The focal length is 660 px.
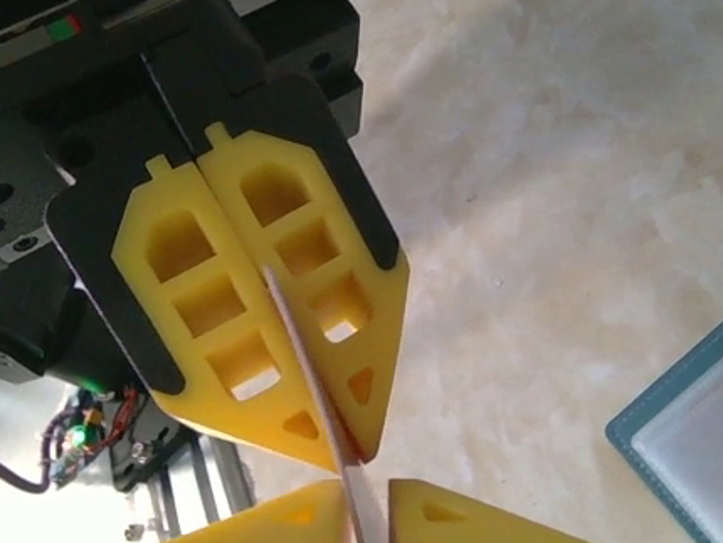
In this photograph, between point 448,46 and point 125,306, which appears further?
point 448,46

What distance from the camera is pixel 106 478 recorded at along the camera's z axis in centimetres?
45.3

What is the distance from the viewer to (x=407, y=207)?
38.5 cm

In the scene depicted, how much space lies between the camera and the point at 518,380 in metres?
0.289

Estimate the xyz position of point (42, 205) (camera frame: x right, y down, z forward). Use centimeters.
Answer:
(-6.6, -1.4, 13.6)

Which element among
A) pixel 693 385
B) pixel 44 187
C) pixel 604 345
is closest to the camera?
pixel 44 187

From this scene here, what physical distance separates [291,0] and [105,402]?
0.405 m

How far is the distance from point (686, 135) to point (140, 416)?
367 mm

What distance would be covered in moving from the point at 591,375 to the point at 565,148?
121mm

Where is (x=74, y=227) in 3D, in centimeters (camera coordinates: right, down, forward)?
(-4.7, -0.7, 10.8)

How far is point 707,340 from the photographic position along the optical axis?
241mm

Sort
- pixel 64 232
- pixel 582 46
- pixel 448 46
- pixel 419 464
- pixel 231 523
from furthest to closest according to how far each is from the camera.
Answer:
1. pixel 448 46
2. pixel 582 46
3. pixel 419 464
4. pixel 64 232
5. pixel 231 523

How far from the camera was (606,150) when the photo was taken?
0.314 metres

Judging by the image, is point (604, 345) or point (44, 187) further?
point (604, 345)

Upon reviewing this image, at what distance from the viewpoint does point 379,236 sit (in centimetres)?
12.0

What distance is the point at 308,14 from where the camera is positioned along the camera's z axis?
145 mm

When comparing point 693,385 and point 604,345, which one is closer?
point 693,385

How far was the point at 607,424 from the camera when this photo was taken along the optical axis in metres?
0.251

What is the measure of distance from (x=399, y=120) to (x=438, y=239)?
108mm

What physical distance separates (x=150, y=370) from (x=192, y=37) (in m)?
0.058

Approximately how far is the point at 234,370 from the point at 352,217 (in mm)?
34

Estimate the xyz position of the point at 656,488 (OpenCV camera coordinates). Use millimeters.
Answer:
(103, 76, 230)

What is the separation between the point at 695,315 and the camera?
0.831ft
